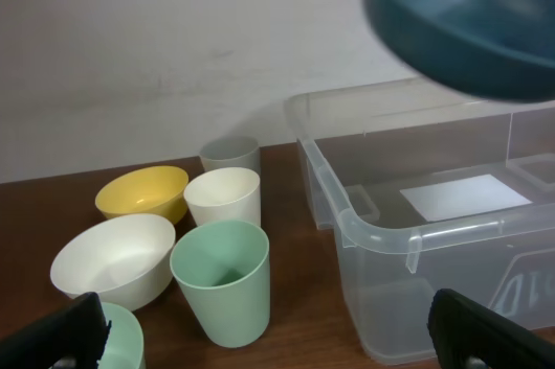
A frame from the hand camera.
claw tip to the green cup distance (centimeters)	20.6
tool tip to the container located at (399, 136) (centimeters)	38.2
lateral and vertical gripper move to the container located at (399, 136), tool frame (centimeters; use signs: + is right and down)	(16.0, 5.6)
